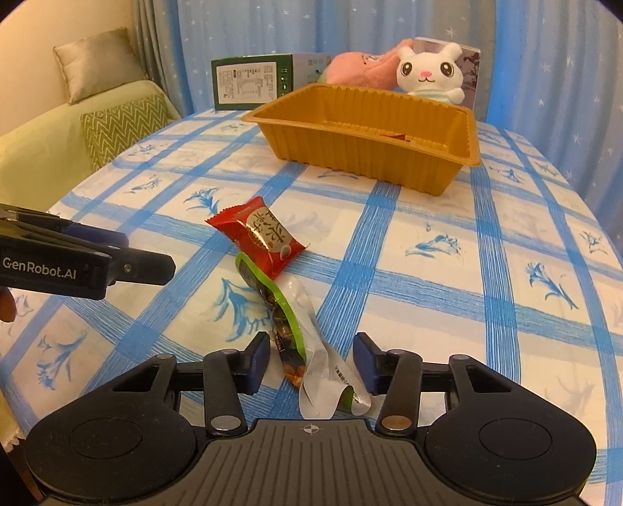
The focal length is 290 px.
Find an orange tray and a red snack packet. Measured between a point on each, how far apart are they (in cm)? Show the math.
Orange tray: at (347, 122), depth ≈ 44.0 cm
Red snack packet: at (252, 227), depth ≈ 19.9 cm
Gap across the image ≈ 23.9 cm
Depth gap = 44.0 - 19.9 = 24.1 cm
Total distance = sqrt(gap across the image^2 + depth gap^2) = sqrt(23.9^2 + 24.1^2) = 33.9 cm
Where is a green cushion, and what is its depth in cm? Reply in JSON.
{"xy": [111, 130], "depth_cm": 88.2}
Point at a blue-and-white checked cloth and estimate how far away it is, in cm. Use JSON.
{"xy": [502, 271], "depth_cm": 21.2}
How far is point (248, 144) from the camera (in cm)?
40.3
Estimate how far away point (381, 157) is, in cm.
28.5
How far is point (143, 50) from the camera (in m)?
1.02
